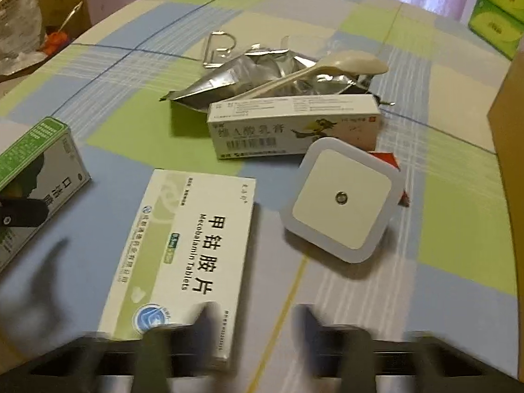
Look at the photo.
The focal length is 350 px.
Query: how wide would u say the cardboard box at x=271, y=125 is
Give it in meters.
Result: 0.044 m
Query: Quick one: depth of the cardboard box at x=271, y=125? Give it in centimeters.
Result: 23.9 cm
